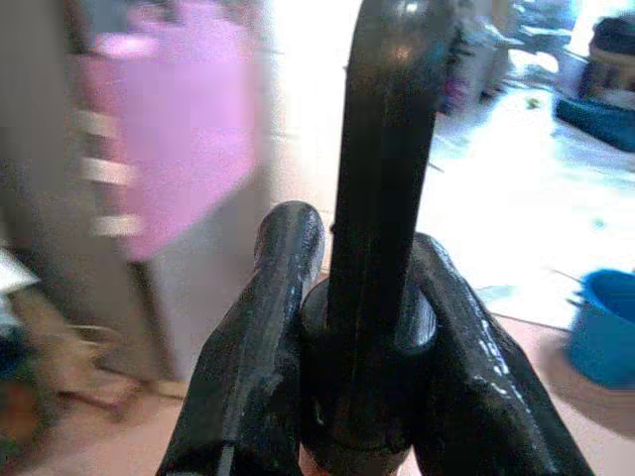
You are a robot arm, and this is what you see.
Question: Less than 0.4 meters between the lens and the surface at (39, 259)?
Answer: No.

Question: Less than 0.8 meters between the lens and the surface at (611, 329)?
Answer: No.

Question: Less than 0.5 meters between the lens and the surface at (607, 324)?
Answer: No.

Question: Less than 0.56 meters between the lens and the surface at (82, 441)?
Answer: No.

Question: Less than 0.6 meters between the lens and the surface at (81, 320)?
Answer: No.

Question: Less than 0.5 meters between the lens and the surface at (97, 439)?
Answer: No.

